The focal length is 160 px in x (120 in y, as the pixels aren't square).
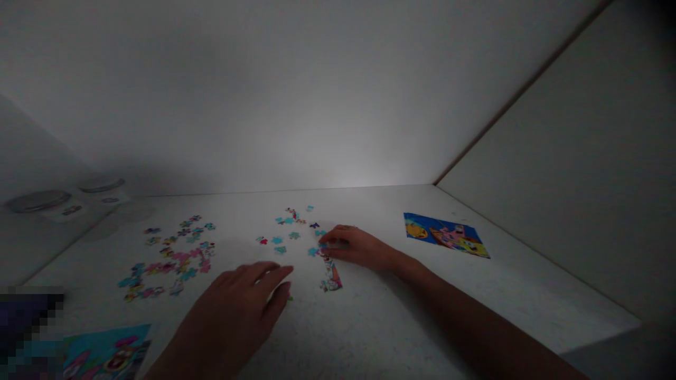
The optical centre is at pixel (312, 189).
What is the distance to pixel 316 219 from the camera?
0.393 metres

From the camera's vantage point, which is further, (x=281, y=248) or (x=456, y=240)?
(x=456, y=240)

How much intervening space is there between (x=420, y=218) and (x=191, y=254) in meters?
0.509

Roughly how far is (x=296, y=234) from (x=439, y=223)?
356 mm

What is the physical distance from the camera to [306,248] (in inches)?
12.63

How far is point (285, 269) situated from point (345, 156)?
14.24 inches

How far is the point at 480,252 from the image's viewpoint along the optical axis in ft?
1.120

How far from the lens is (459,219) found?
0.429m

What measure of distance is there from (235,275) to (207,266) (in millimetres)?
133

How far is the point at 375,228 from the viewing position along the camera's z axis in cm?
37.7

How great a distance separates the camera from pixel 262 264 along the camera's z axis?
0.217 metres

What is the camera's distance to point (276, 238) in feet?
1.113

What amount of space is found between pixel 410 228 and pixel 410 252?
8.3cm

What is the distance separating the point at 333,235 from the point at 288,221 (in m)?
0.119

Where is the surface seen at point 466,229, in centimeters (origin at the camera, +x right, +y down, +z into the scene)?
(37.5, 12.8, 40.1)

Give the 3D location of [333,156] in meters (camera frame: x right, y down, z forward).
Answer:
(0.056, -0.115, 0.440)

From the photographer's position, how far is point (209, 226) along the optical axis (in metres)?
0.354

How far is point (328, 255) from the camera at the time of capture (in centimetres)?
31.1

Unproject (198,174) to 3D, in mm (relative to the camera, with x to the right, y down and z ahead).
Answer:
(-278, -49, 404)
